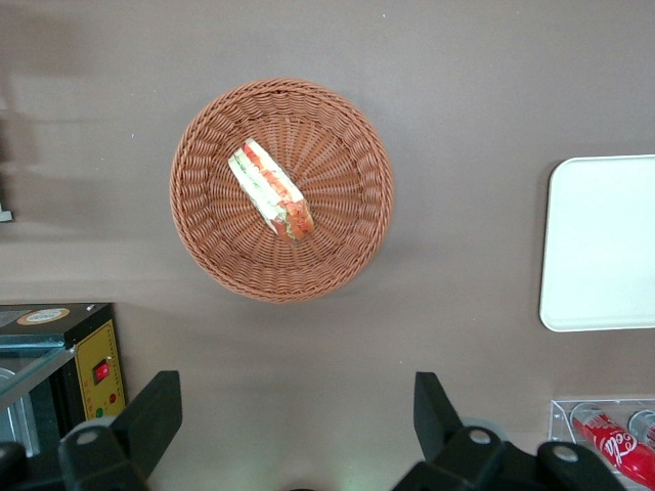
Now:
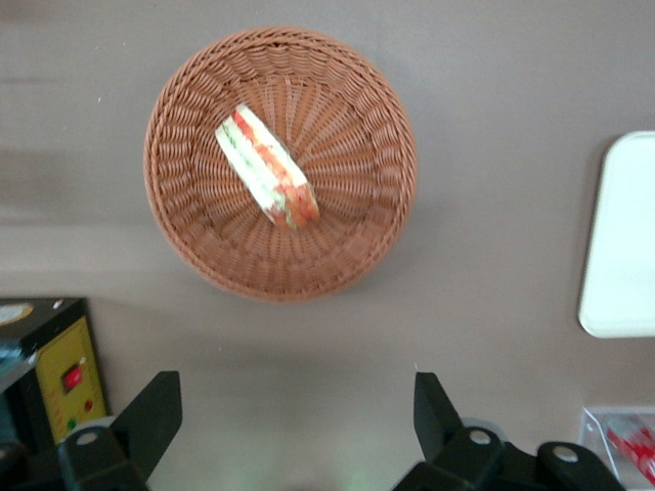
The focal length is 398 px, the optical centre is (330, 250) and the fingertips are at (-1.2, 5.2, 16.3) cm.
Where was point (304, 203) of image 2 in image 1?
[301, 217]
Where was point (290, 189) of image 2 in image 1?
[290, 204]
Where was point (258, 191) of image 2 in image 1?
[264, 206]
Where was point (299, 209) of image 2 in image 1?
[297, 221]
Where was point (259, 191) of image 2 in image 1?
[265, 206]
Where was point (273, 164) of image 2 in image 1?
[276, 185]
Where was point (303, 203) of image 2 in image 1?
[300, 216]
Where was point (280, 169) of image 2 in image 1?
[282, 188]
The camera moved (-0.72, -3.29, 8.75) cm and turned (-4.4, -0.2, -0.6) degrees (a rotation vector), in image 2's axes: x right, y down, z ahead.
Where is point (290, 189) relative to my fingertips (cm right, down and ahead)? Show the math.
Match in image 1: (290, 204)
Lens distortion: small
Without the rotation = (290, 204) rotated by (4.4, 0.2, 0.6) degrees = (292, 172)
Shift in y = 172 - 189 = -17 px
Pixels from centre = 172 - 250 = -78 px
Depth = (focal length * move down - pixels from centre * move ahead) / shift = (398 * (-3.29) - (-78) * 8.75) / (-17) = (-1309.42 - (-682.5)) / (-17) = -626.92 / (-17) = 36.9 cm
Right of the camera = (x - centre x) * depth / focal length = (290 - 330) * 36.9 / 398 = -3.7 cm
Down from the camera = (y - centre y) * depth / focal length = (189 - 250) * 36.9 / 398 = -5.7 cm
Offset = (right, down, depth) - fingertips = (-3.7, -5.7, 36.9) - (-1.2, 5.2, 16.3) = (-2.5, -10.9, 20.6) cm
Between the fingers? no
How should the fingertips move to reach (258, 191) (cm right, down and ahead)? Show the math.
Match in image 1: (264, 206)
Lens distortion: small
Without the rotation = (264, 206) rotated by (4.4, 0.2, 0.6) degrees = (265, 174)
Shift in y = 174 - 191 = -17 px
Pixels from centre = 174 - 250 = -76 px
Depth = (focal length * move down - pixels from centre * move ahead) / shift = (398 * (-3.29) - (-76) * 8.75) / (-17) = (-1309.42 - (-665)) / (-17) = -644.42 / (-17) = 37.9 cm
Right of the camera = (x - centre x) * depth / focal length = (258 - 330) * 37.9 / 398 = -6.9 cm
Down from the camera = (y - centre y) * depth / focal length = (191 - 250) * 37.9 / 398 = -5.6 cm
Offset = (right, down, depth) - fingertips = (-6.9, -5.6, 37.9) - (-1.2, 5.2, 16.3) = (-5.7, -10.8, 21.6) cm
Between the fingers? no
